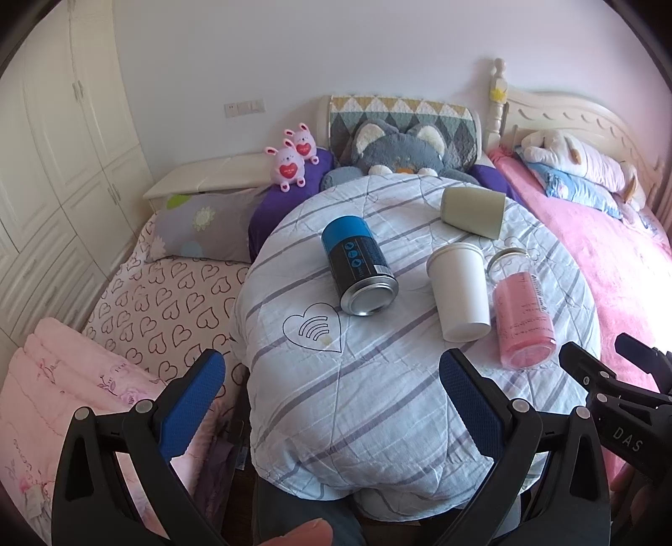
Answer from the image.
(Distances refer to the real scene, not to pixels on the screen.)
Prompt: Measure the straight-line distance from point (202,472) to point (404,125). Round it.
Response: ~139 cm

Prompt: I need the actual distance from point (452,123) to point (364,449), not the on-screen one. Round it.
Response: ~122 cm

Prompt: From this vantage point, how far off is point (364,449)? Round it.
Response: ~20 cm

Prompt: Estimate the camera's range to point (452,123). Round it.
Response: ~91 cm

